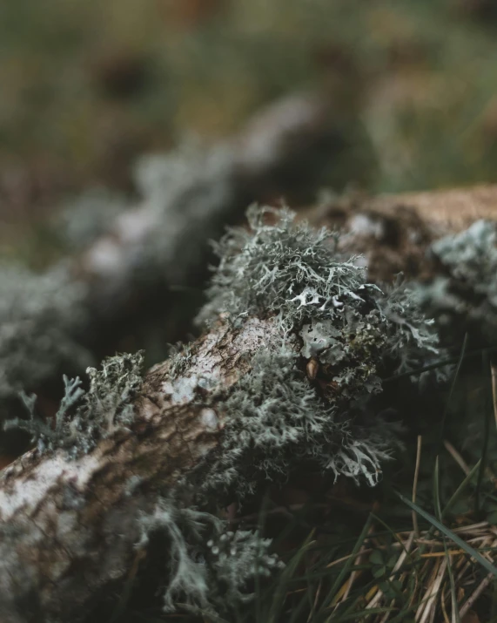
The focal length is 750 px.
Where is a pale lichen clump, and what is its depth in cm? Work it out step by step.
Pixel: (307, 333)
Edges: (307, 226), (307, 458)
Apparent span = 458 - 226 = 232 px
Actual span ≈ 6.0 cm
Distance from the camera = focal length * actual span / apparent span = 750 * 6.0 / 232 = 19.4 cm
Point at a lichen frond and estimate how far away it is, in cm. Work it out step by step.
Pixel: (206, 558)
Edges: (142, 519), (251, 592)
Apparent span = sqrt((251 - 142)^2 + (592 - 519)^2) = 131 px
Actual span ≈ 3.2 cm
Distance from the camera = focal length * actual span / apparent span = 750 * 3.2 / 131 = 18.3 cm
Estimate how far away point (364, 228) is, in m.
0.229
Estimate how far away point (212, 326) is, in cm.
20.4
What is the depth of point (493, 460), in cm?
20.7
